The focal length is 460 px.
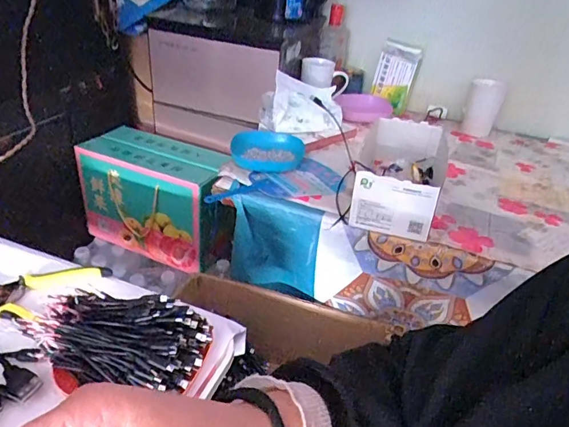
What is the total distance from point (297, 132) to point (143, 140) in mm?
364

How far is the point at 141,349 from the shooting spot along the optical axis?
41.9cm

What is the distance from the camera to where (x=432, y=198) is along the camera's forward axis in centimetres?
64.2

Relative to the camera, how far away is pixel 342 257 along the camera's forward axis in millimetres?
749

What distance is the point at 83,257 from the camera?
3.537 ft

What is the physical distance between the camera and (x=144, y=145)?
3.358 feet

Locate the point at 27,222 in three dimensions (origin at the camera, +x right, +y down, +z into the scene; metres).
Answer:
(-0.580, 0.020, 1.032)

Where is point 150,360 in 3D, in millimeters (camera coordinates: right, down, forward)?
(-121, 133, 413)

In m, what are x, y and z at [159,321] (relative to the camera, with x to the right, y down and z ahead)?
(-0.122, 0.105, 0.445)

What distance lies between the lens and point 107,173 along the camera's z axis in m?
0.987

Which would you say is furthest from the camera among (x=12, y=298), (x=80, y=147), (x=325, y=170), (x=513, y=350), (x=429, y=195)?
(x=80, y=147)

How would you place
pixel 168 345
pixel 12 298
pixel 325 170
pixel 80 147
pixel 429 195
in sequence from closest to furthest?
pixel 168 345, pixel 12 298, pixel 429 195, pixel 325 170, pixel 80 147

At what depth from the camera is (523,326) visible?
271 mm

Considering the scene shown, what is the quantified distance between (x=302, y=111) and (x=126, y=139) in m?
0.413

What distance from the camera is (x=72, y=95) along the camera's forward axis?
96.6 cm

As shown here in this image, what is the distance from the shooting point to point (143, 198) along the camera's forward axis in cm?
98.5

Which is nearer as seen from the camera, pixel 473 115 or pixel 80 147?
pixel 80 147

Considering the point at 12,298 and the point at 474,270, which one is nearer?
the point at 12,298

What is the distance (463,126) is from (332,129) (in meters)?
0.487

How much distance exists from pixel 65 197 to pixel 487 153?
942 millimetres

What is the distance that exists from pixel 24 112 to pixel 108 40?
26.5cm

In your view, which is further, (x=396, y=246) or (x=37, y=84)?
(x=37, y=84)

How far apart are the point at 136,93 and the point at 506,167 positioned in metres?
0.860
